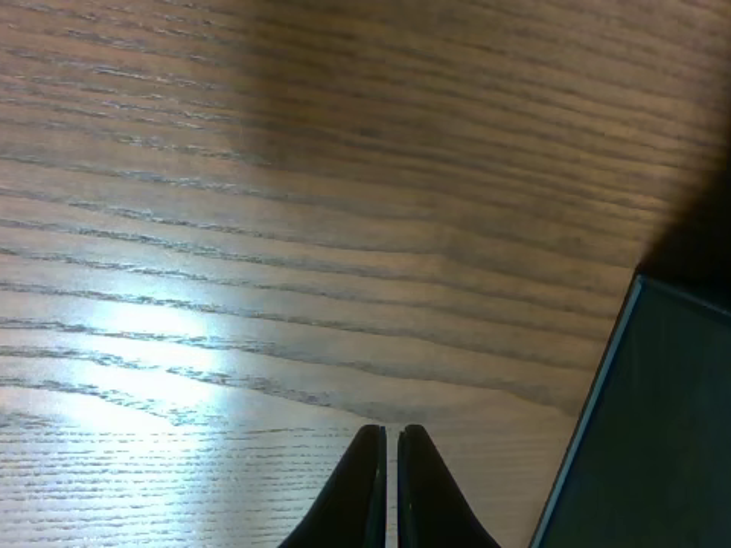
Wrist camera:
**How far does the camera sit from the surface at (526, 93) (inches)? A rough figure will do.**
7 in

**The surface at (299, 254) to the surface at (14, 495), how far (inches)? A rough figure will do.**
5 in

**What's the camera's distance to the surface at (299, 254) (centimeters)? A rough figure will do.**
17 cm

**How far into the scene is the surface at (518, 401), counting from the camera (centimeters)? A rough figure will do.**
21 cm

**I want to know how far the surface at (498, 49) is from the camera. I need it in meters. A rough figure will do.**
0.16 m

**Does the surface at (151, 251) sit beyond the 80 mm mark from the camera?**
Yep

